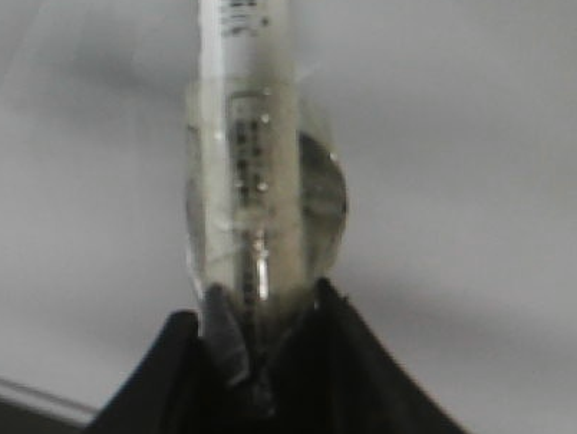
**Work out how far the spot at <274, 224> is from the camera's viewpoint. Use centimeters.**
10.7 centimeters.

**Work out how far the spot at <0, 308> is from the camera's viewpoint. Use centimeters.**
26.2 centimeters.

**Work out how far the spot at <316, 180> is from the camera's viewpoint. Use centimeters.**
12.3 centimeters.

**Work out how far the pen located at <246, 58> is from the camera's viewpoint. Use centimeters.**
10.6 centimeters.

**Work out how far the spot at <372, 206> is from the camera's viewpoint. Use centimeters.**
17.8 centimeters.

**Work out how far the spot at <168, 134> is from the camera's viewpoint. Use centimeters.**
17.9 centimeters.

